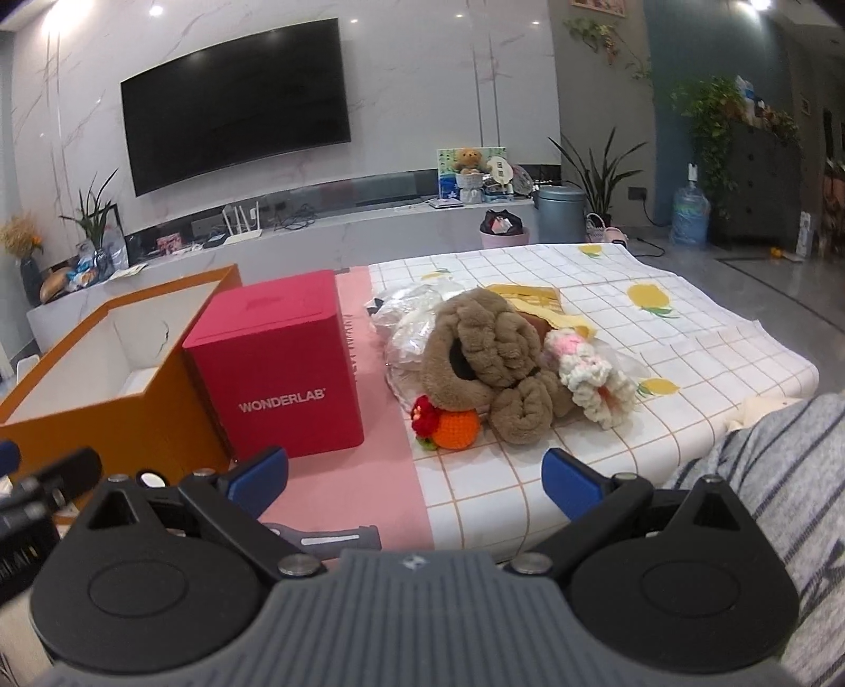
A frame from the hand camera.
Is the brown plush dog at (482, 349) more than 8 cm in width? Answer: Yes.
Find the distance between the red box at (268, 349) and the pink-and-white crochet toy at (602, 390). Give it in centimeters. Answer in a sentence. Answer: The straight-line distance between the red box at (268, 349) and the pink-and-white crochet toy at (602, 390) is 24.8 cm.
